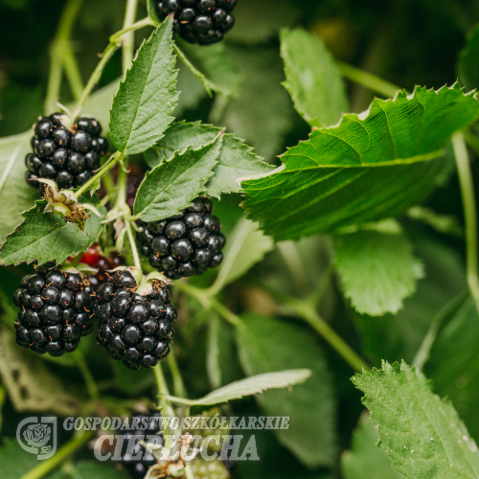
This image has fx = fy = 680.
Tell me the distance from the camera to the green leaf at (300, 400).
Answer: Its depth is about 24.6 centimetres.
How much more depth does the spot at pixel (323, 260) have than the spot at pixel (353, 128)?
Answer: The spot at pixel (323, 260) is farther by 11.0 centimetres.
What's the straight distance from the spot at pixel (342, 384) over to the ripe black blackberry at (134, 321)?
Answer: About 12.9 centimetres apart.
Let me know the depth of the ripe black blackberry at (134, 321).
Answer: The camera is 16.9 centimetres from the ripe black blackberry at (134, 321).
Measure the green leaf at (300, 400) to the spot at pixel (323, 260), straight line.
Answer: My estimate is 7.0 centimetres.
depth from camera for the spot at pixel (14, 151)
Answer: Roughly 20.3 centimetres from the viewpoint.
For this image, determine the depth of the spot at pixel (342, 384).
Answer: It's 27.2 centimetres away.
